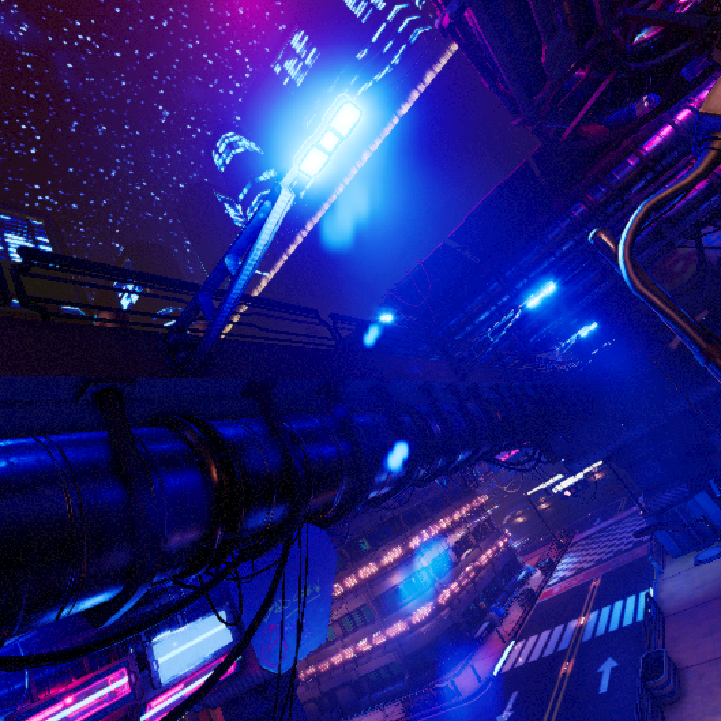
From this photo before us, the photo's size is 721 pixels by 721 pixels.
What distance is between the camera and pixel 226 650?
1828cm

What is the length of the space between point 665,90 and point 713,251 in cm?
1970

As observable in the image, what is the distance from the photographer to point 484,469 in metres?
54.1

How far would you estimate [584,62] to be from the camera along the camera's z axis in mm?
10613

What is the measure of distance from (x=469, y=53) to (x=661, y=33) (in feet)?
20.8

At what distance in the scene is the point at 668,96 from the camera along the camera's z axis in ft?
44.4

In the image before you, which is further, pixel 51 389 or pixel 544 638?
pixel 544 638

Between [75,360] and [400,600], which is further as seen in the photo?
[400,600]

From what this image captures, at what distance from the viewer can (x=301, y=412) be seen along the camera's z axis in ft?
25.8

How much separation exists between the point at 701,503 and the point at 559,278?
692 inches

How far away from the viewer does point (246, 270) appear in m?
4.63

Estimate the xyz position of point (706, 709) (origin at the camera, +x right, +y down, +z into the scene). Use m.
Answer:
(11.38, 11.47, 13.02)

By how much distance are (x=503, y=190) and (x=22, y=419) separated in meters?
18.1

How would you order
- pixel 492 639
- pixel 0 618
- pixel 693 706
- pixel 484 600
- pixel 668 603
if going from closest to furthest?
pixel 0 618 → pixel 693 706 → pixel 668 603 → pixel 492 639 → pixel 484 600

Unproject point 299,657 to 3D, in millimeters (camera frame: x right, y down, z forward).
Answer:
(-2834, 13976, 19783)

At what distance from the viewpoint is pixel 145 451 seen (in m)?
4.50

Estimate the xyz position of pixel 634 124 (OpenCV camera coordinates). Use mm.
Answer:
(8812, -7502, 14011)

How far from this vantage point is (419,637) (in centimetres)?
3185

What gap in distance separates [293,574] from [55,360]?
2164 cm

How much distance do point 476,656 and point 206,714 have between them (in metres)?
27.0

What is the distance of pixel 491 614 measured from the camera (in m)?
34.5

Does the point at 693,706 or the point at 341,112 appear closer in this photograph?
the point at 341,112

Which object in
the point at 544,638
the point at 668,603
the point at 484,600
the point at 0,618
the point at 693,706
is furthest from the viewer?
the point at 484,600
